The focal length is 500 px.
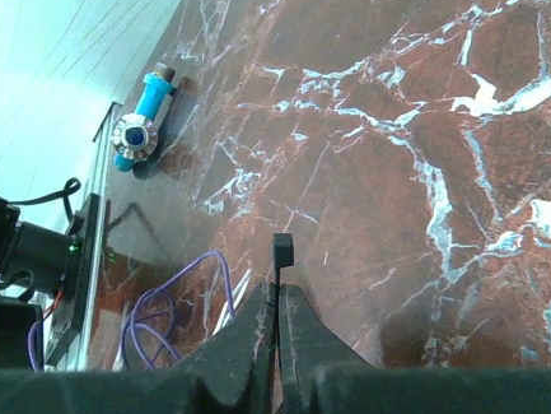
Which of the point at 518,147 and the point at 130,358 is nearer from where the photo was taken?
the point at 518,147

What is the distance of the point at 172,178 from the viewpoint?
374 millimetres

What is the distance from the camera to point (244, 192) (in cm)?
26.1

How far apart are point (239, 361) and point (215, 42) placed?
0.373 metres

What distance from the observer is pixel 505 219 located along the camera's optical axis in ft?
0.417

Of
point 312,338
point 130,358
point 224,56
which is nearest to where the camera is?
point 312,338

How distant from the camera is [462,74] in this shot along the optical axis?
0.529 feet

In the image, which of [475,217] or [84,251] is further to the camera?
[84,251]

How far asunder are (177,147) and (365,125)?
0.757ft

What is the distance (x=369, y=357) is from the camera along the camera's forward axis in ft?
0.481

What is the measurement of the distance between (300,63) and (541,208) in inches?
6.78

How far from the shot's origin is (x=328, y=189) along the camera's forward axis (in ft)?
0.652

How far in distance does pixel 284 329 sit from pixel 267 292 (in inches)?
0.98

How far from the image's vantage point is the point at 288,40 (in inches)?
11.44

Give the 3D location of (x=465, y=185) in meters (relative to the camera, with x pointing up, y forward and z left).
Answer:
(0.006, 0.143, -0.054)

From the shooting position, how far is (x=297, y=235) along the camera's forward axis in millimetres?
205

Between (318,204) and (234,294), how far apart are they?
0.203ft

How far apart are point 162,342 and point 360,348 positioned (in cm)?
15.3

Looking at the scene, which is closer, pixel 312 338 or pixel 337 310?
pixel 312 338

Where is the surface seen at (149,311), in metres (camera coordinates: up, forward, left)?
(-0.066, 0.311, 0.079)

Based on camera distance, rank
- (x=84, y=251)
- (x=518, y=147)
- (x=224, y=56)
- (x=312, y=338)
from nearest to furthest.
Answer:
(x=312, y=338)
(x=518, y=147)
(x=224, y=56)
(x=84, y=251)

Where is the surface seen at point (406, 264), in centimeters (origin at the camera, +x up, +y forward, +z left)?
(-1.7, 14.9, -3.9)

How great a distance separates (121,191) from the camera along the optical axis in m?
0.504
